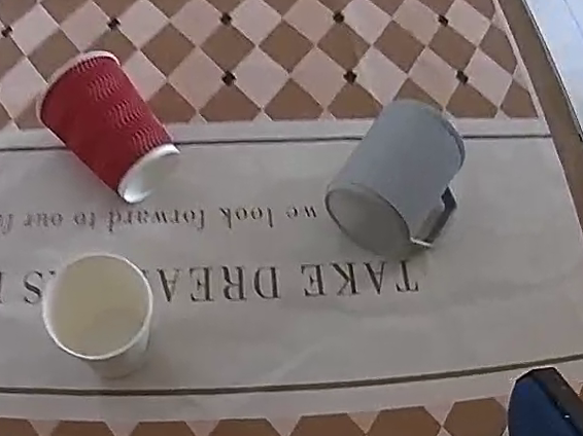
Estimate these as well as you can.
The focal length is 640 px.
<question>Imagine someone sliding the red ribbed cup near (x=110, y=125) over to the grey mug. Right or left, in the image?</question>
<answer>right</answer>
<question>Is the red ribbed cup near (x=110, y=125) too wide for the jaws at an opening of 200 mm? (yes/no)</question>
<answer>no</answer>
<question>Pretend the robot grabs the grey mug and brings it to the white paper cup near (x=100, y=313). Does the gripper carry it left or right in the frame?</question>
<answer>left</answer>
